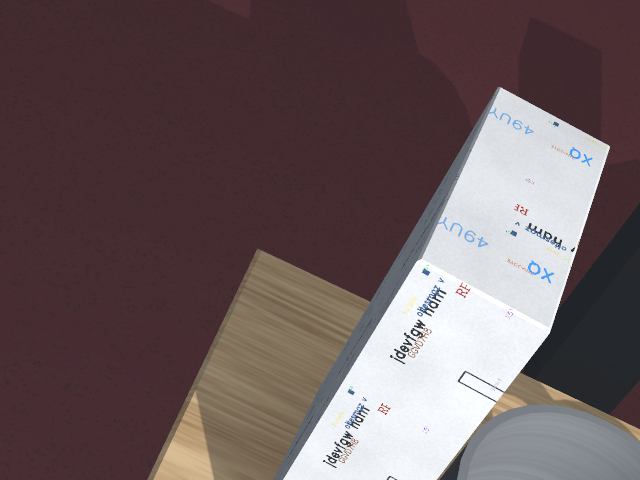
Relative to the camera, the box at x=456, y=303 sits at a depth of 13.4 inches.
The depth of pixel x=352, y=417 is 15.0 inches.
The distance from the camera to pixel x=344, y=138 exceeds that to pixel x=617, y=240 by 14.9 inches.
Measured point to point, pixel x=617, y=240 and the box at x=456, y=303 are 55.7 inches apart.
The camera's distance to pixel x=445, y=357 comes out to 13.9 inches.
Measured from the camera, pixel x=326, y=228 is 76.3 inches away.
The estimated depth of pixel x=515, y=437 from the camera is 16.7 inches.
